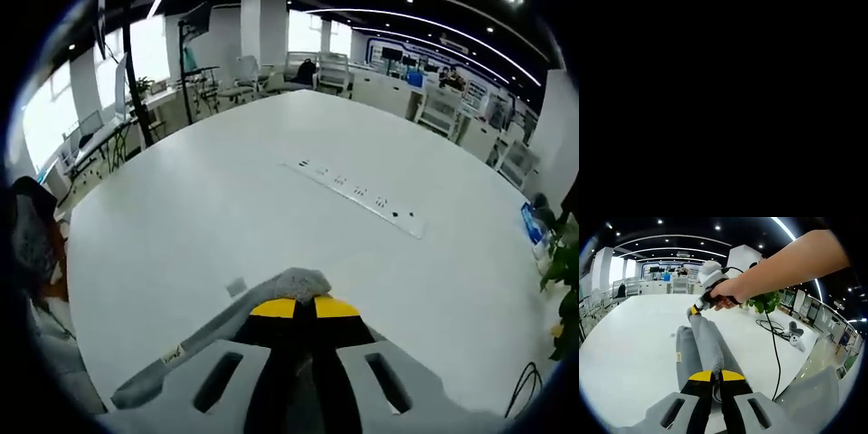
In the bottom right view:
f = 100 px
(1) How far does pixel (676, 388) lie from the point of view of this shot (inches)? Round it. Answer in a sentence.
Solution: The distance between the lens and pixel (676, 388) is 7 inches.
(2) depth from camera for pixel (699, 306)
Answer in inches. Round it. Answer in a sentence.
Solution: Pixel (699, 306) has a depth from the camera of 11 inches.
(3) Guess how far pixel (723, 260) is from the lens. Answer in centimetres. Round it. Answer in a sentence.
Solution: Looking through the camera, pixel (723, 260) is about 510 centimetres away.
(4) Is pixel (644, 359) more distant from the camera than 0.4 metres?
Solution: no
